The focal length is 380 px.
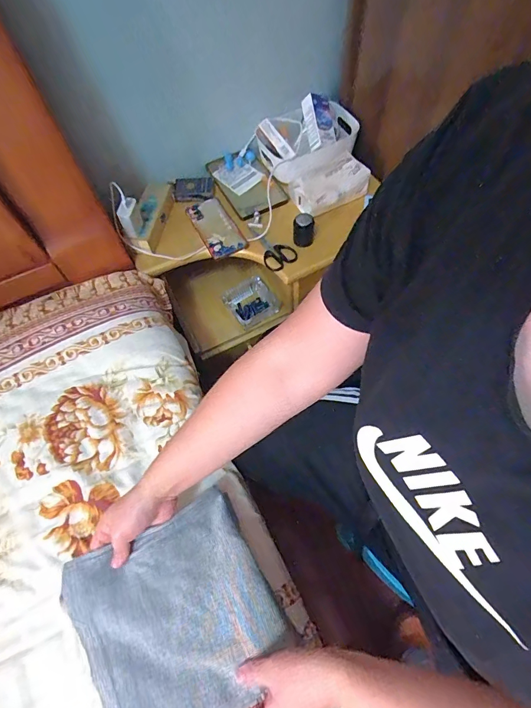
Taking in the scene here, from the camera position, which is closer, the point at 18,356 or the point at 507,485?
the point at 507,485

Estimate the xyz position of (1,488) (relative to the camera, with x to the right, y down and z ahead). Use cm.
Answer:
(-37.3, 19.0, 53.7)

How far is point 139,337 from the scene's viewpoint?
0.63m

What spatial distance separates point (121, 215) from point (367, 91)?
0.58 metres

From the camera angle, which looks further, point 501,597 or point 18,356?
point 18,356

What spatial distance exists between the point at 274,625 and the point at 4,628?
1.117 ft

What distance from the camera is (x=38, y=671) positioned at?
0.45 metres

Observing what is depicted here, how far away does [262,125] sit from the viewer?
84.0cm

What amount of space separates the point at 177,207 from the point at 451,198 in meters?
0.69

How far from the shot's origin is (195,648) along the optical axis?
41.3 cm

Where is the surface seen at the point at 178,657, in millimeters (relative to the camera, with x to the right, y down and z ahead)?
(-94, 327, 409)

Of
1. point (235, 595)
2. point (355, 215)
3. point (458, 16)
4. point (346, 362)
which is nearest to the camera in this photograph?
point (346, 362)

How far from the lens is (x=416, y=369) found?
0.821 ft

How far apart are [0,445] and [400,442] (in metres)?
0.57

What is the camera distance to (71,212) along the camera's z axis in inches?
24.41

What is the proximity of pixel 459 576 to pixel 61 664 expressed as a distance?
47.6 cm

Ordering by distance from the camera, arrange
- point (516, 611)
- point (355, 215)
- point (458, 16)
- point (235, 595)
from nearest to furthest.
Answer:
point (516, 611)
point (235, 595)
point (458, 16)
point (355, 215)

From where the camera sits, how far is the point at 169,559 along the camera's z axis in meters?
0.45

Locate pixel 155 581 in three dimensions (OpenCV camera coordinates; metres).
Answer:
(-0.127, 0.262, 0.438)

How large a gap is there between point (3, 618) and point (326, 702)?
0.41 meters

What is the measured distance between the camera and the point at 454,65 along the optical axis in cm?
57.6

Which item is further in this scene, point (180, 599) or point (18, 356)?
point (18, 356)

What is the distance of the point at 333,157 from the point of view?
794mm
